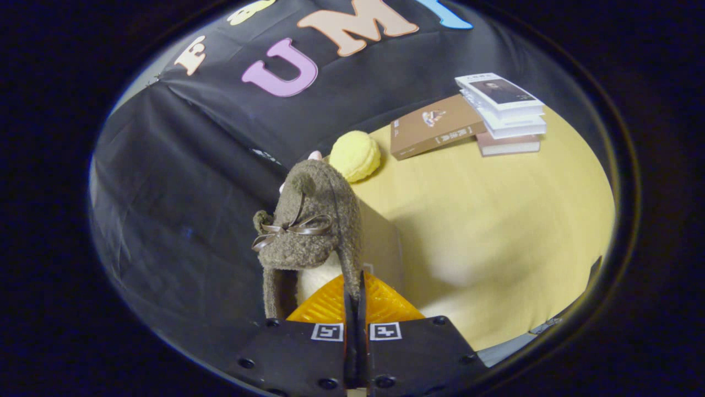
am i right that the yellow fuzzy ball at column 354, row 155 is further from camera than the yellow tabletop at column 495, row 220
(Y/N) Y
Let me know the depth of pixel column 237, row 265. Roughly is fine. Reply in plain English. Pixel column 237, row 265 sits 59 cm from the camera.
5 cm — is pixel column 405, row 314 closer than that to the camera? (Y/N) N
